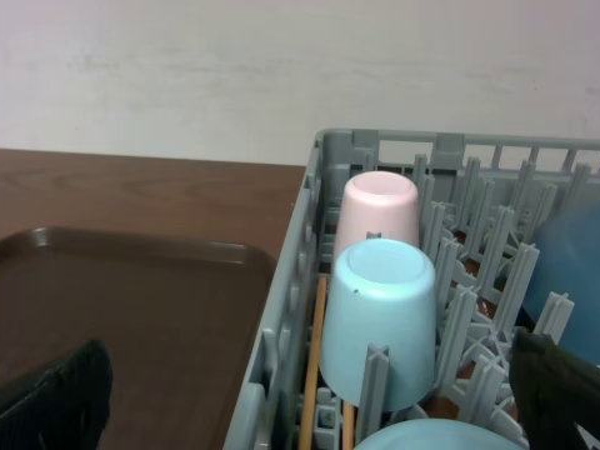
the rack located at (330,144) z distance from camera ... 462 mm
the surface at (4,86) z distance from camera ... 638 mm
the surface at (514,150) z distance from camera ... 494 mm
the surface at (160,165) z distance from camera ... 629 mm
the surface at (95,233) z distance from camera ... 441 mm
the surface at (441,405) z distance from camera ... 269 mm
